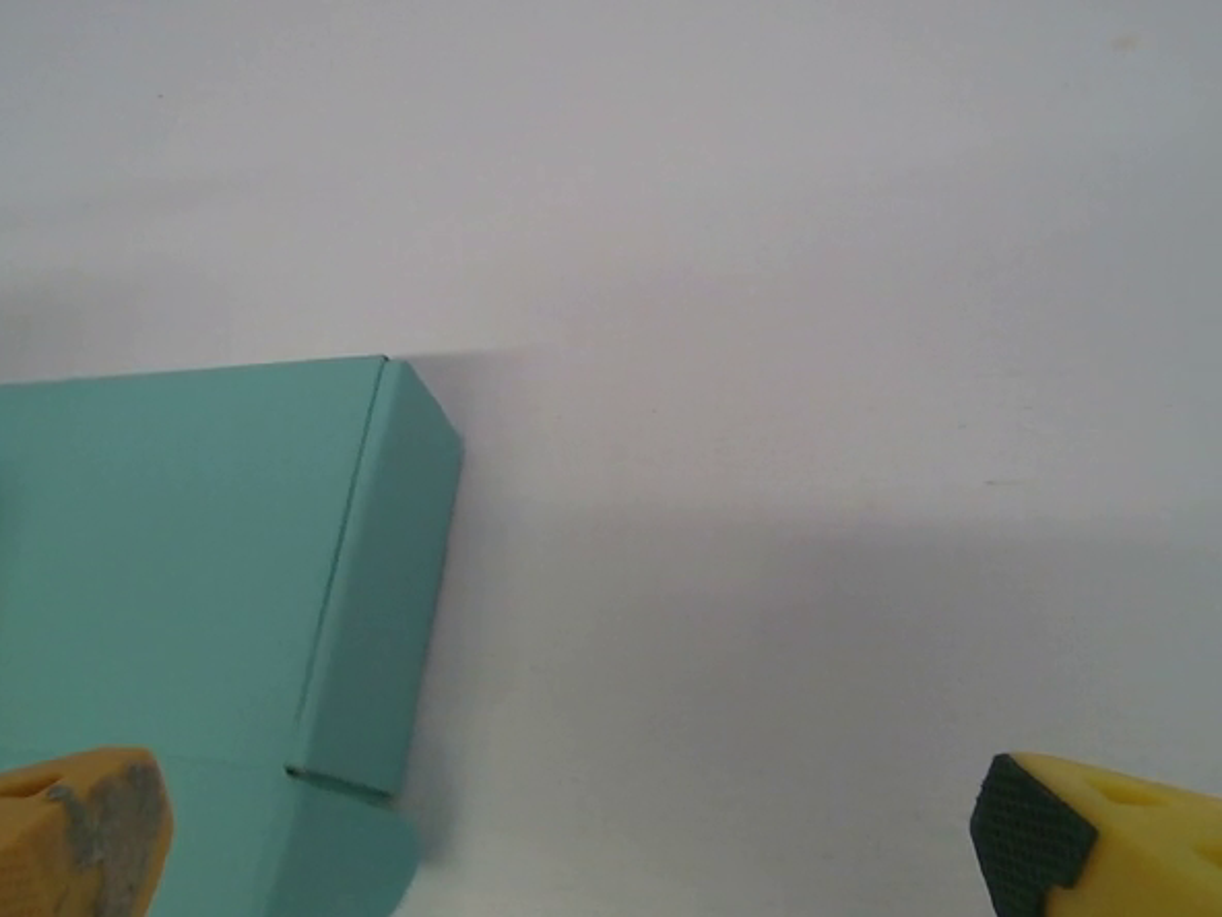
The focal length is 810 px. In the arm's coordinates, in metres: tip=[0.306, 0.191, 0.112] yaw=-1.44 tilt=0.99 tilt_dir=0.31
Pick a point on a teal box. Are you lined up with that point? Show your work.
Teal box: pixel (205, 548)
Spot straight below the gripper: (693, 868)
Error right in the image ~ -0.107 m
Error up in the image ~ 0.071 m
Image right, in the arm's axes = (cos(yaw), sin(yaw)) = (cos(-1.44), sin(-1.44)) = (0.130, -0.991)
Image up, in the arm's axes = (-sin(yaw), cos(yaw)) = (0.991, 0.130)
Move = error right * image right + error up * image up = -0.107 * (0.130, -0.991) + 0.071 * (0.991, 0.130) = (0.056, 0.115) m
New position = tip + move = (0.306, 0.191) + (0.056, 0.115) = (0.362, 0.306) m
Distance to move = sqrt(0.056**2 + 0.115**2) = 0.128 m
Lined up (within 0.02 m)? 0.128 >= 0.02, so no
